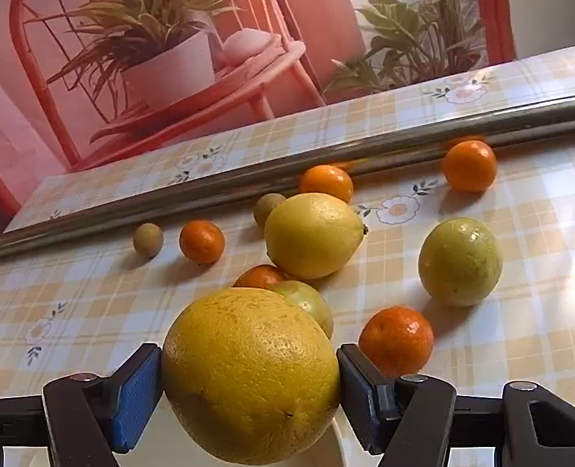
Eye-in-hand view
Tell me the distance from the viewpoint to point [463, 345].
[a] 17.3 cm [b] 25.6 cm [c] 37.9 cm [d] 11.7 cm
b
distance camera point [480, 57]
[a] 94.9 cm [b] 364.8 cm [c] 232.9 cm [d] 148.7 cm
a
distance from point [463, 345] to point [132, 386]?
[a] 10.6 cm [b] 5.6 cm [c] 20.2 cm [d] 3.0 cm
c
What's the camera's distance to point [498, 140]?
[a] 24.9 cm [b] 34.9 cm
b
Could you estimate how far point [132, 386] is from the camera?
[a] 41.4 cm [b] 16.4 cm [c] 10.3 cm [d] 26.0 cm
c
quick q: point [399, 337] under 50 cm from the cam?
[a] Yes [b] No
a
